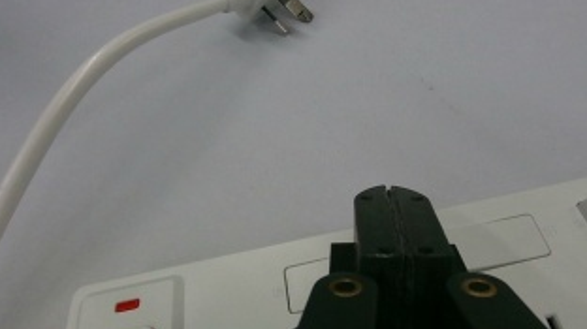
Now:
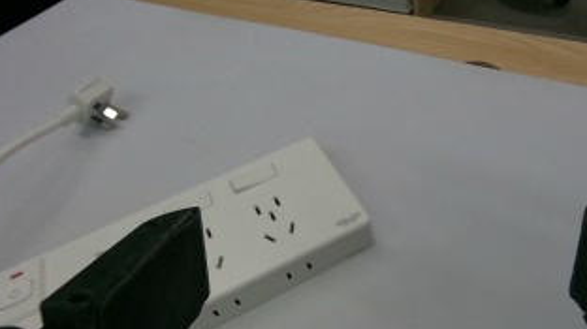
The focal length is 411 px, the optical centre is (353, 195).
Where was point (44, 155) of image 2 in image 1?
[180, 54]
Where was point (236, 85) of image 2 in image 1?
[495, 5]
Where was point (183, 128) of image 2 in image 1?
[409, 60]
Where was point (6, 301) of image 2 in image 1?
out of view
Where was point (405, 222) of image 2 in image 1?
out of view
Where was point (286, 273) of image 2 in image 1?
out of view
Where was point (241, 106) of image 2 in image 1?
[511, 43]
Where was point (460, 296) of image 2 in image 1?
out of view
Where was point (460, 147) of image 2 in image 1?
out of view
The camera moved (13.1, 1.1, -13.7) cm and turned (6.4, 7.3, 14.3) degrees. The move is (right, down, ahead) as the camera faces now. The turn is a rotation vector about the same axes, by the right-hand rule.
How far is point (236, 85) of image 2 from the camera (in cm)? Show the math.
In image 1: (495, 5)
Lens distortion: small
Without the rotation = (495, 5) rotated by (-6.4, -7.3, -14.3) degrees = (392, 42)
Shift in x = 392 - 236 = 156 px
Pixels from centre = 392 - 353 = 39 px
Depth = (focal length · move right - pixels from centre · move ahead) / shift = (411 · 13.1 - 39 · (-13.7)) / 156 = (5384.1 - (-534.3)) / 156 = 5918.4 / 156 = 37.9 cm
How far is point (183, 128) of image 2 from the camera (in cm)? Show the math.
In image 1: (409, 60)
Lens distortion: small
Without the rotation = (409, 60) rotated by (-6.4, -7.3, -14.3) degrees = (328, 106)
Shift in x = 328 - 183 = 145 px
Pixels from centre = 328 - 353 = -25 px
Depth = (focal length · move right - pixels from centre · move ahead) / shift = (411 · 13.1 - (-25) · (-13.7)) / 145 = (5384.1 - 342.5) / 145 = 5041.6 / 145 = 34.8 cm
